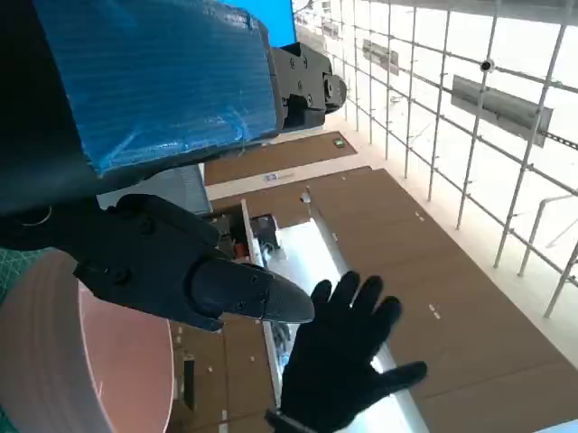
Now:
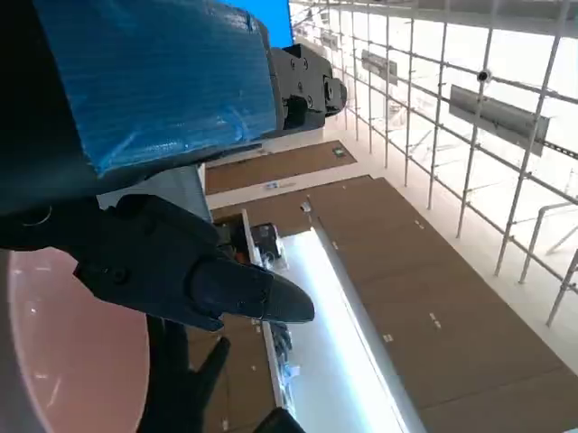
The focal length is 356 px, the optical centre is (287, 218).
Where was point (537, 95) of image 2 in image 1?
[541, 85]
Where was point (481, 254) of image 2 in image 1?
[481, 246]
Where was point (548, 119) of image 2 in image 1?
[551, 110]
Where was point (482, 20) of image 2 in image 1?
[487, 8]
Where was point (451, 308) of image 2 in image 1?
[450, 300]
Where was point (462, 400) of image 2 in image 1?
[461, 391]
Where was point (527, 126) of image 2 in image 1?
[530, 117]
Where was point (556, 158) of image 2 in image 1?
[558, 149]
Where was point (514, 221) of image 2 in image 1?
[514, 213]
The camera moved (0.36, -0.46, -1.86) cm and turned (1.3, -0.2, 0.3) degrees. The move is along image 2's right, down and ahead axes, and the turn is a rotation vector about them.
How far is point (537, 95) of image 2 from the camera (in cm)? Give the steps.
In image 1: (541, 85)
Lens distortion: small
Without the rotation = (541, 85) rotated by (-1.3, 0.2, -0.3) degrees = (540, 92)
Disparity in x = 540 - 537 = 3 px, too small to triangulate
Depth by eye ~ 257.2 cm
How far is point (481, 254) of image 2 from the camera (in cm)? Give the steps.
In image 1: (481, 246)
Lens distortion: small
Without the rotation = (481, 246) rotated by (-1.3, 0.2, -0.3) degrees = (483, 253)
Disparity in x = 483 - 481 = 2 px, too small to triangulate
Depth by eye ~ 300.4 cm
